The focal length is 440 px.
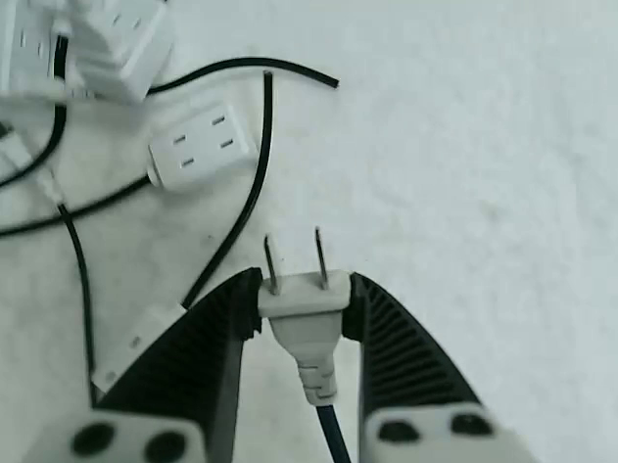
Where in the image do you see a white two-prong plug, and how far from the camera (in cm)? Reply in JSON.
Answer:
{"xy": [302, 309], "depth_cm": 12.5}

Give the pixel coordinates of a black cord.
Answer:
(246, 206)

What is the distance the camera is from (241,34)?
24.0 cm

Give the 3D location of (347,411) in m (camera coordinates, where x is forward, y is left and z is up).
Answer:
(0.217, -0.019, -0.088)

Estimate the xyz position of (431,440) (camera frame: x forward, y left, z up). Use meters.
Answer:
(0.074, -0.021, -0.035)

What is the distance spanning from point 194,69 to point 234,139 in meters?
0.058

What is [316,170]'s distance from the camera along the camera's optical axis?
22.9 cm

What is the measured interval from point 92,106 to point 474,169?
0.685 feet

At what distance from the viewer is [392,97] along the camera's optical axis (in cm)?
22.6

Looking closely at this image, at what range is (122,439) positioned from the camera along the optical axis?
7.3 centimetres

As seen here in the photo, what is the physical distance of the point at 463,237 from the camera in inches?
8.45

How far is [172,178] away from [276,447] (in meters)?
0.144

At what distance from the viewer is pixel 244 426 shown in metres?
0.225

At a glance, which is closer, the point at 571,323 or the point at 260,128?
the point at 571,323

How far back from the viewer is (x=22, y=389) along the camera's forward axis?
24.7 cm

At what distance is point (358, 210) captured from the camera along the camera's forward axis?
224 mm

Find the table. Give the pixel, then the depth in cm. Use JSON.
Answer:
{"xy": [486, 143], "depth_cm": 21.7}

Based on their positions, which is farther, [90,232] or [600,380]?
[90,232]

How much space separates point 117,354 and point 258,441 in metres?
0.082

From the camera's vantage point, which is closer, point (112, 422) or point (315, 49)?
point (112, 422)
